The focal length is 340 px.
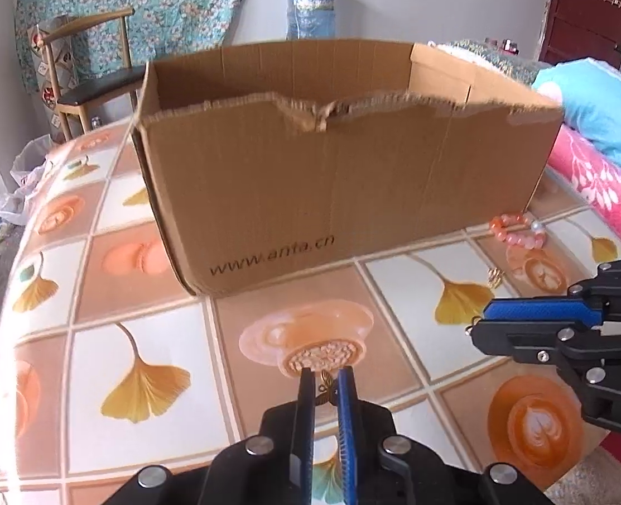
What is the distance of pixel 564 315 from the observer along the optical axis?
0.115 m

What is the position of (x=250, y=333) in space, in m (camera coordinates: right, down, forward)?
(-0.032, 0.042, 0.175)

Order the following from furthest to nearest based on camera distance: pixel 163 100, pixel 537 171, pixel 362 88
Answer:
pixel 362 88 > pixel 163 100 > pixel 537 171

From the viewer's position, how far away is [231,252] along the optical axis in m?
0.175

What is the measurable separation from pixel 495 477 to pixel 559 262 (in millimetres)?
243

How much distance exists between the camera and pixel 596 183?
32.7 cm

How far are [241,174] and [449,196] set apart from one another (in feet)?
0.444

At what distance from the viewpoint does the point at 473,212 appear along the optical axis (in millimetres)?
232

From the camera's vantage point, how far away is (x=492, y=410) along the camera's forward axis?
14.1cm

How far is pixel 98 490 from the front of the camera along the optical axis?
0.344ft

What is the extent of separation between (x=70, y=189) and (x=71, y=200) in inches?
1.22

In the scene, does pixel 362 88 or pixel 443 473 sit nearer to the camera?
pixel 443 473

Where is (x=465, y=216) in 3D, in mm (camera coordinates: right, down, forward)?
(111, -29, 231)

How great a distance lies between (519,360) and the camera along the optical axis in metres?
0.121

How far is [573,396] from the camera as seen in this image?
142 millimetres

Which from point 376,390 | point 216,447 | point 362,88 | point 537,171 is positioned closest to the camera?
point 216,447

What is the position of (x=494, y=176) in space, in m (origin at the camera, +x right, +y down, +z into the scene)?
(0.126, -0.056, 0.211)

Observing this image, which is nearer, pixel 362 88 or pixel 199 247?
pixel 199 247

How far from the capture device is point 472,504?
0.177ft

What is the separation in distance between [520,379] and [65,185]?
43.9 cm

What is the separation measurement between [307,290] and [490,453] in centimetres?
13.3

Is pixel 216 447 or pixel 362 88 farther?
pixel 362 88

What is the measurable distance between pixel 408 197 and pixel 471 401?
118mm
